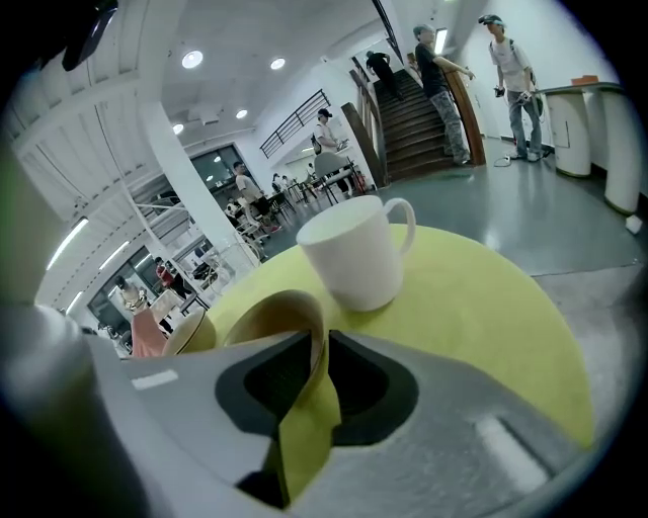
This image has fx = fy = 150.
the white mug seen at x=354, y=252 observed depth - 0.1 m.
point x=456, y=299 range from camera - 0.1 m.
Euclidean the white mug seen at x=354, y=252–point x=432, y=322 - 0.1 m.
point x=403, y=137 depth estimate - 2.0 m.
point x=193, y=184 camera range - 1.2 m.
